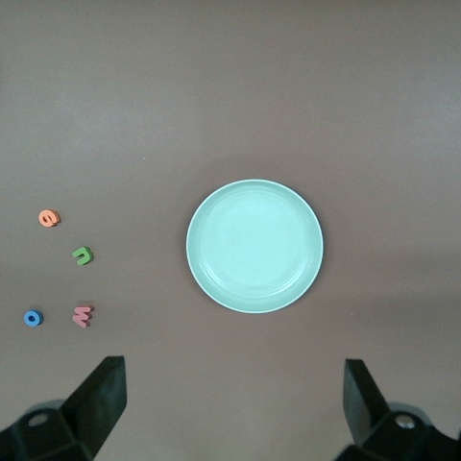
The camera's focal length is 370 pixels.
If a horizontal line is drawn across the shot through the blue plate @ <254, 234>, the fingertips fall below it.
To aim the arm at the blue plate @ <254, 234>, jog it 0 cm to the right and 1 cm up.
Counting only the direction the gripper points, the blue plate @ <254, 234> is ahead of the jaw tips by 40 cm.
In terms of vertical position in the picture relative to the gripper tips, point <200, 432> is further down.
